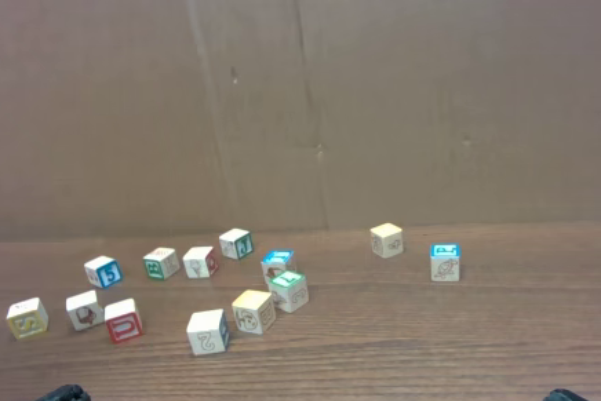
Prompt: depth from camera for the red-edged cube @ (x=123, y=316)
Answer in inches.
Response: 17.9 inches

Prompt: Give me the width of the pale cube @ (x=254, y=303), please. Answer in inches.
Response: 1.6 inches

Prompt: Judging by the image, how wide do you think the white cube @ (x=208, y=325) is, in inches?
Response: 1.5 inches

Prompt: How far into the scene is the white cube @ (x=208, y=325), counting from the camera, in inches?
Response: 16.3 inches

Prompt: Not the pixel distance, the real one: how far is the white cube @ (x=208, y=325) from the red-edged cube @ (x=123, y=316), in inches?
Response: 4.2 inches

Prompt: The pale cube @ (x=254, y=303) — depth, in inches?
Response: 17.3 inches

